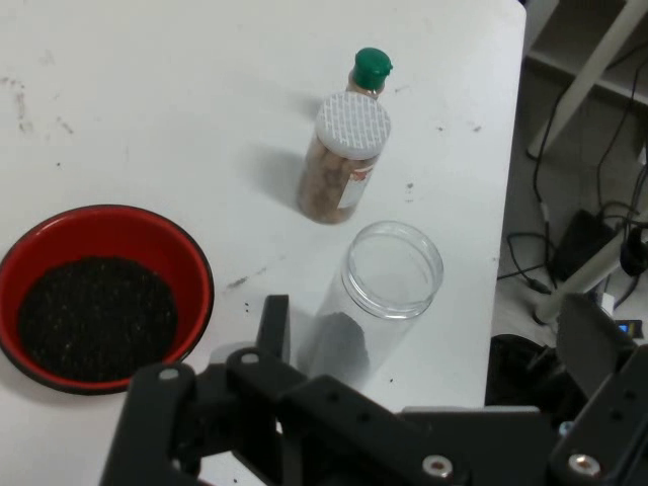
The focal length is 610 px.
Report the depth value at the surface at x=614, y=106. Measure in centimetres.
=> Around 168.5 cm.
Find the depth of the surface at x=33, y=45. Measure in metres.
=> I'd estimate 0.646 m.
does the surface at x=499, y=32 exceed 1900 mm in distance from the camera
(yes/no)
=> No
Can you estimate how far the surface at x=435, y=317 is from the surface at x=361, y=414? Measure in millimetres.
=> About 482 mm, straight-line.
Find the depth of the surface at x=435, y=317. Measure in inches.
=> 22.8 in or so.
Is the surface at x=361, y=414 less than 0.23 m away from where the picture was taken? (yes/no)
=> Yes
